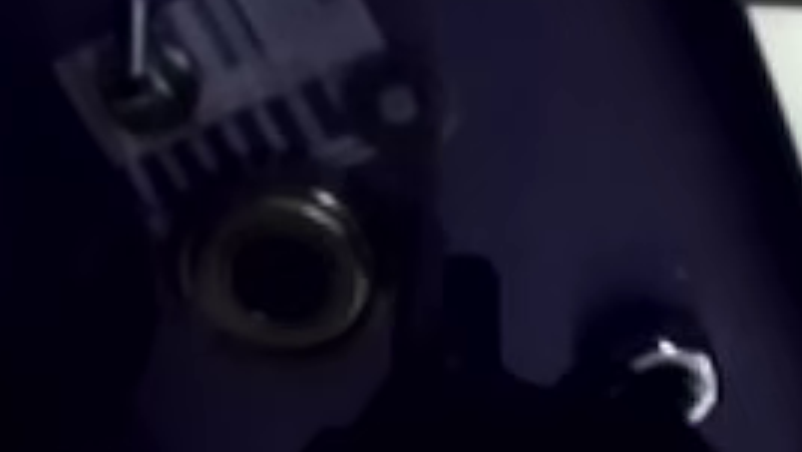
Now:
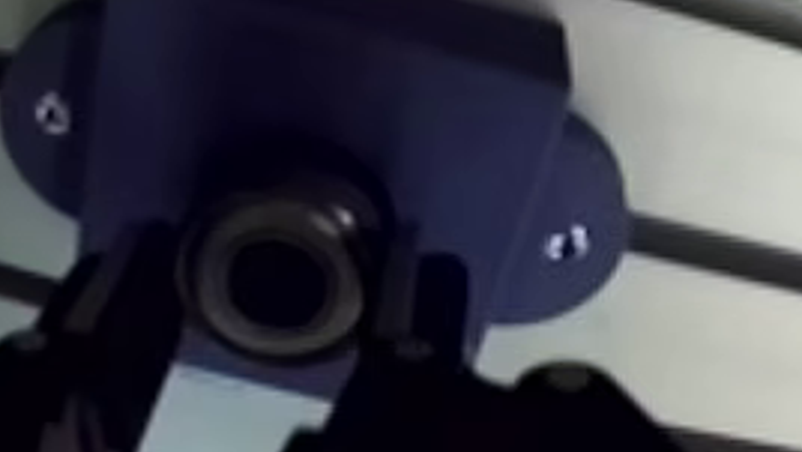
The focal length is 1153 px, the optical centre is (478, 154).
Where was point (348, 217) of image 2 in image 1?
moved
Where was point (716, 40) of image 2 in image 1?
out of view
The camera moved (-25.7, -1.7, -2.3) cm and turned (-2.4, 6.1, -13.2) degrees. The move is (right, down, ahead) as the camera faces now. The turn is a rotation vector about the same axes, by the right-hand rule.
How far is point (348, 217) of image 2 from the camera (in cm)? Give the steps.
Match in image 1: it moved, so can't triangulate
Depth ≈ 17.5 cm
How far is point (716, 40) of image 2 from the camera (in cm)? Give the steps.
Match in image 1: out of view, so can't triangulate
Depth ≈ 20.1 cm
